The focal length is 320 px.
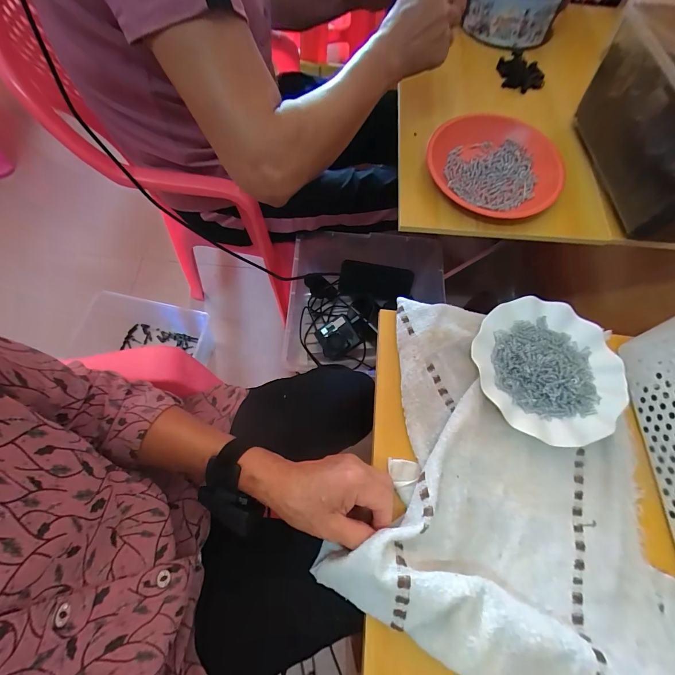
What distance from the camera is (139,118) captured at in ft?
1.458

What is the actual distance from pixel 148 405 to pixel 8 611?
6.99 inches

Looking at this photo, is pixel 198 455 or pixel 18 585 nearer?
pixel 18 585

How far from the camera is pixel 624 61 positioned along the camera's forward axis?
424mm

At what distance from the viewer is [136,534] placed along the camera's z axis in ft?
0.978

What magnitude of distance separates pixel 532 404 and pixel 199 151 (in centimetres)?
58.5

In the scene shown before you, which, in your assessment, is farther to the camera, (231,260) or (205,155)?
(231,260)

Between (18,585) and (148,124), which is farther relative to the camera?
(148,124)

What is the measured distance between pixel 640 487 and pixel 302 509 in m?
0.390

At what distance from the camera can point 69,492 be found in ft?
0.782

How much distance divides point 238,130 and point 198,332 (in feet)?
2.111

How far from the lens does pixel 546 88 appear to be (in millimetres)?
584

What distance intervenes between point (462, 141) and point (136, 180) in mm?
511

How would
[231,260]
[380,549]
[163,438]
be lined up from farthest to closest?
1. [231,260]
2. [163,438]
3. [380,549]

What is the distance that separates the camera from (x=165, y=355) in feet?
1.326

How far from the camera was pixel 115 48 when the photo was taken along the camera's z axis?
0.371m

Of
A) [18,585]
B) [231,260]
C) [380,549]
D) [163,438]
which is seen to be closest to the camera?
[18,585]

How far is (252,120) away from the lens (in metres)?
0.328

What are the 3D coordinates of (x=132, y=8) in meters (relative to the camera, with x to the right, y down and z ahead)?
(-0.187, -0.301, 0.295)

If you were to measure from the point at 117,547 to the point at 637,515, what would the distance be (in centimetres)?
53.4

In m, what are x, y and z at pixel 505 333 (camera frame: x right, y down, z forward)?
(0.218, -0.005, 0.418)

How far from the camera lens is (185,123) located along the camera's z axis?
454mm

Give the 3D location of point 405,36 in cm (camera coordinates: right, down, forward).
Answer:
(8.4, -37.3, 40.0)
